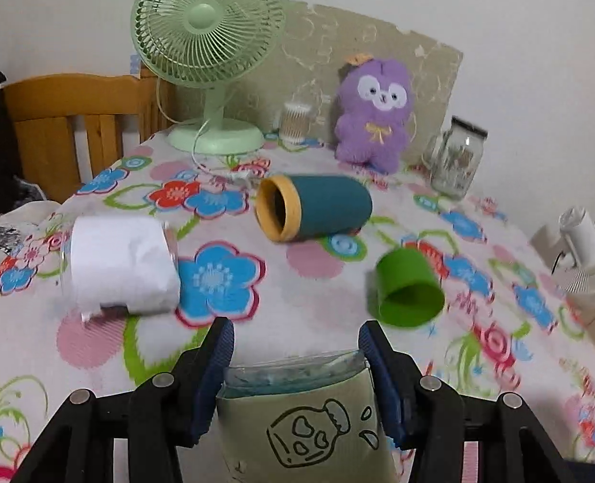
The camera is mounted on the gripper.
### Now find how far pixel column 274, row 353 is from pixel column 392, row 482.
A. 4.7 in B. 7.3 in
A.

### Depth reading at pixel column 260, row 197?
A. 82.2 in B. 11.6 in C. 22.3 in D. 42.9 in
B.

### Which of the two, pixel column 464, row 337 or pixel column 162, row 60, is further from the camera?
A. pixel column 162, row 60 B. pixel column 464, row 337
A.

### Work out how far pixel column 392, row 482 is from the camera's viewpoint.
A. 5.0 in B. 2.9 in
B.

